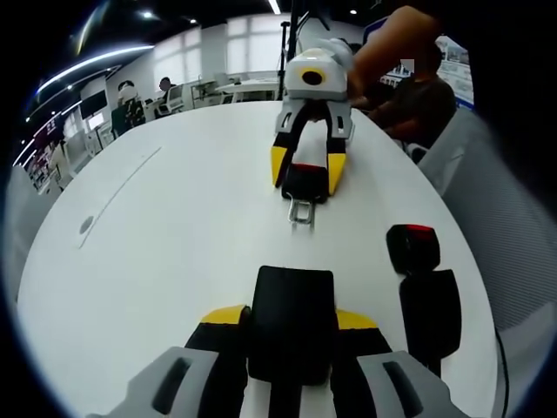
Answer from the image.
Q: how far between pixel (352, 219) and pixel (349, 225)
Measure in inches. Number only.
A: 0.5
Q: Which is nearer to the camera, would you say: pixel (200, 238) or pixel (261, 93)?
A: pixel (200, 238)
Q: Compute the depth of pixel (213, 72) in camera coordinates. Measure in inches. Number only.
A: 112.1
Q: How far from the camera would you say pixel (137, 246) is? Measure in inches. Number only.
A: 6.3
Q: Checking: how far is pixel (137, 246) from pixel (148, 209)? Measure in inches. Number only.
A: 2.5
